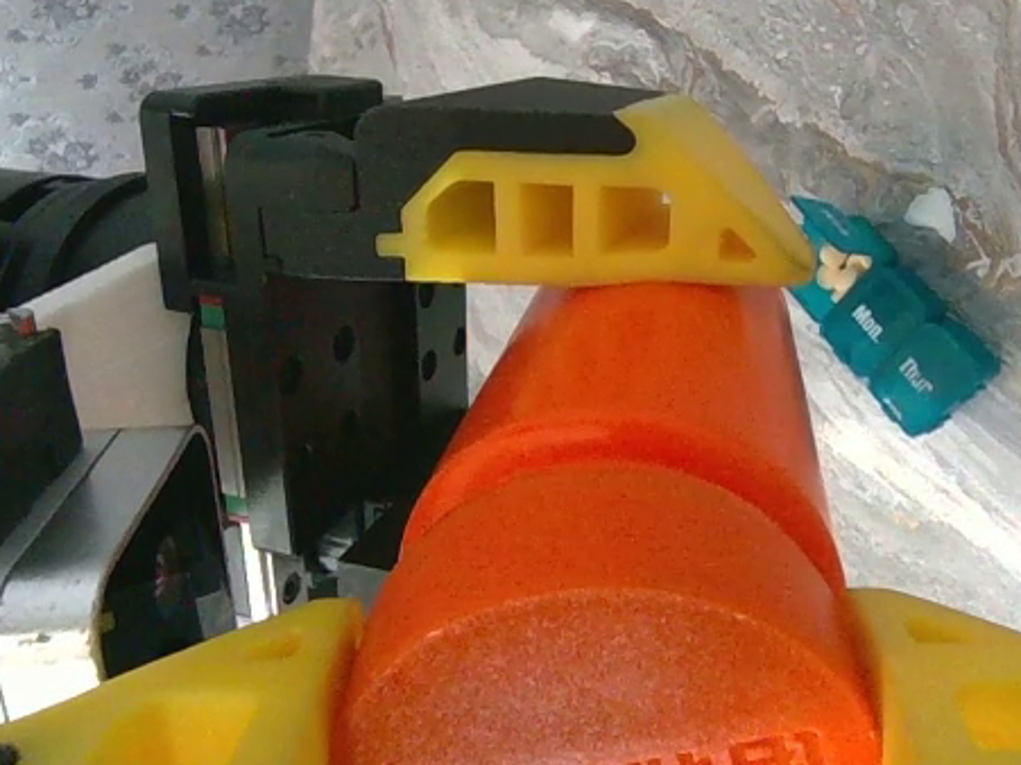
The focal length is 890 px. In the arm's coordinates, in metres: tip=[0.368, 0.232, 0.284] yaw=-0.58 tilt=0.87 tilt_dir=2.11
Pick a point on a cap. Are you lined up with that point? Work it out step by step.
Cap: pixel (607, 727)
Going straight down, the gripper lands at: (597, 643)
Offset right in the picture ≈ 0.016 m
Offset up in the picture ≈ 0.003 m
Picture right, in the arm's axes = (cos(yaw), sin(yaw)) = (cos(-0.58), sin(-0.58)) = (0.836, -0.548)
Picture up, in the arm's axes = (-sin(yaw), cos(yaw)) = (0.548, 0.836)
Move = offset right × picture right + offset up × picture up = 0.016 × (0.836, -0.548) + 0.003 × (0.548, 0.836) = (0.015, -0.006) m
Goal = tip + move = (0.368, 0.232) + (0.015, -0.006) = (0.383, 0.226) m
Length of the move = √(0.015² + (-0.006)²) = 0.016 m
Lined up (within 0.02 m)? 0.016 < 0.02, so yes
